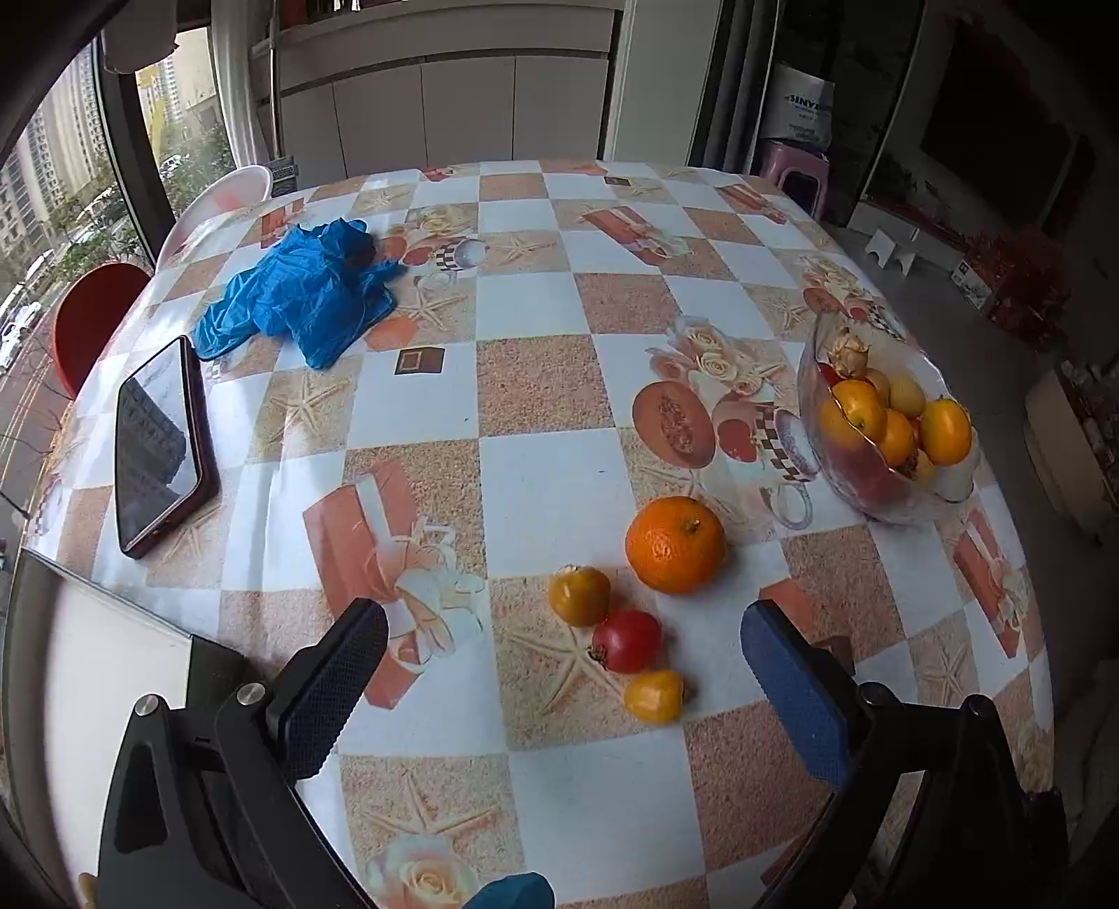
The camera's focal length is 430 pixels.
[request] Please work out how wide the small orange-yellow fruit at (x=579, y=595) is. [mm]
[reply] about 22 millimeters
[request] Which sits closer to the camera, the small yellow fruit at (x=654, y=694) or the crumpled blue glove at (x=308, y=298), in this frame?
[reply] the small yellow fruit
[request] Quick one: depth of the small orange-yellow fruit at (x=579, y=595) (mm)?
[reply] about 142 millimeters
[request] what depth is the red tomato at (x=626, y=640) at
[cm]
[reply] about 13.5 centimeters
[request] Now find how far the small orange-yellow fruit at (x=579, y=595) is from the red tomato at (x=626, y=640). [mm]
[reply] about 22 millimeters
